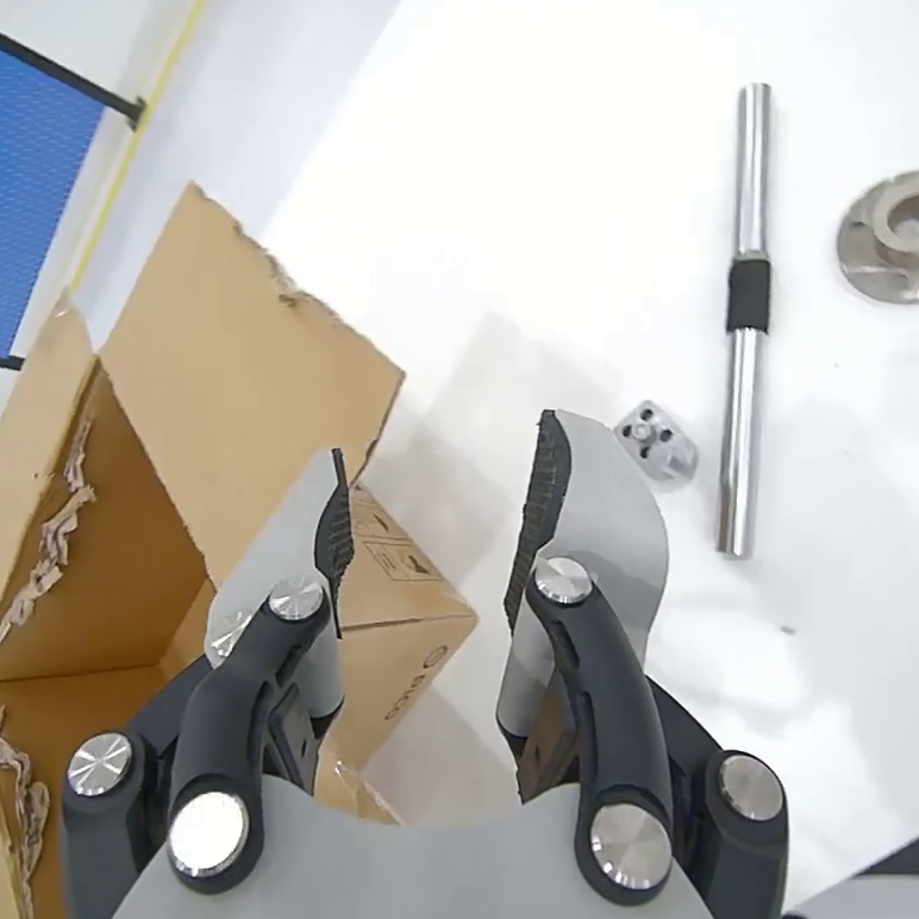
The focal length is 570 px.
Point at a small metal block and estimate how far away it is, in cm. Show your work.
Position in the image: (656, 444)
Edge pixels: (630, 411), (688, 482)
Span in the image = sqrt((688 - 630)^2 + (482 - 411)^2) = 92 px
True span ≈ 4.6 cm
Depth = focal length * true span / span in the image = 570 * 4.6 / 92 = 28.5 cm
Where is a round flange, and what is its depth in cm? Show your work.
Position in the image: (917, 238)
Edge pixels: (916, 170), (916, 304)
Span in the image = 304 - 170 = 134 px
True span ≈ 5.3 cm
Depth = focal length * true span / span in the image = 570 * 5.3 / 134 = 22.5 cm
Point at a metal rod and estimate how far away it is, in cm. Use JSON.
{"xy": [744, 227], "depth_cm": 26.1}
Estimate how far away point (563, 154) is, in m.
0.35
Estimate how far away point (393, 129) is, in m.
0.45
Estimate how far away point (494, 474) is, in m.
0.35
